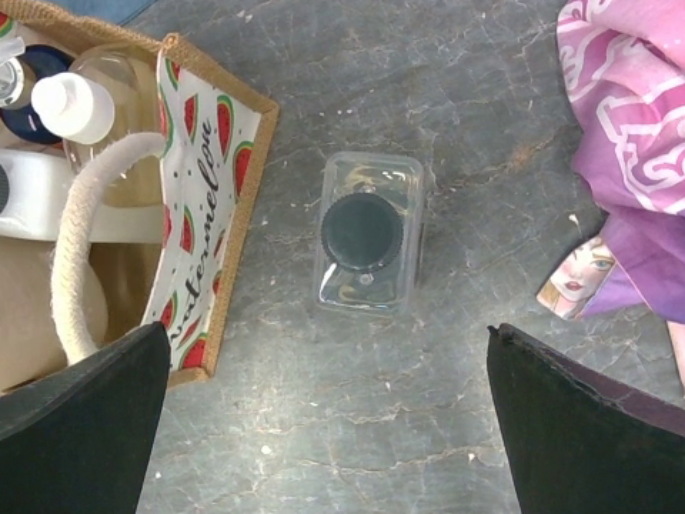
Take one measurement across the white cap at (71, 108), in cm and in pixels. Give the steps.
Real size ≈ 3.0 cm
Opposite edges: (60, 136), (85, 78)
Size in the image = √((85 − 60)² + (136 − 78)²) = 63 px
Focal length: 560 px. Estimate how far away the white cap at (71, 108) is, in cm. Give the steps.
Distance from the camera = focal length × real size ÷ size in the image = 560 × 3.0 ÷ 63 = 26.7 cm
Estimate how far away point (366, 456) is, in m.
0.425
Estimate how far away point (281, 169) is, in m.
0.428
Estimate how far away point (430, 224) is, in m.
0.408
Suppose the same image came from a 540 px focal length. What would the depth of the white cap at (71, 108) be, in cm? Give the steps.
Distance from the camera = focal length × real size ÷ size in the image = 540 × 3.0 ÷ 63 = 25.7 cm
